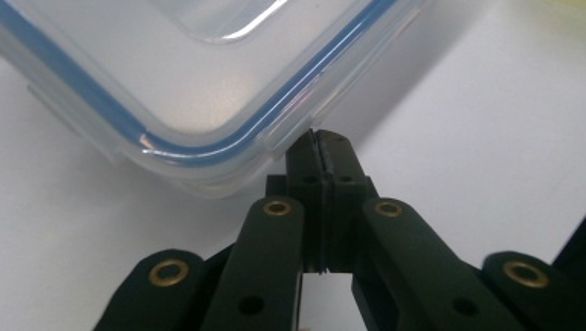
Prompt: How much distance lies between the spot at pixel <293, 163> and the spot at pixel <501, 203>, point to point in m?
Response: 0.111

Prompt: How much distance separates the camera from the spot at pixel <74, 321> in m?
Response: 0.113

Prompt: What's the distance from my viewpoint to the spot at pixel <293, 163> in m?
Response: 0.099

Prompt: distance from camera to the spot at pixel <482, 133> in m?
Response: 0.161

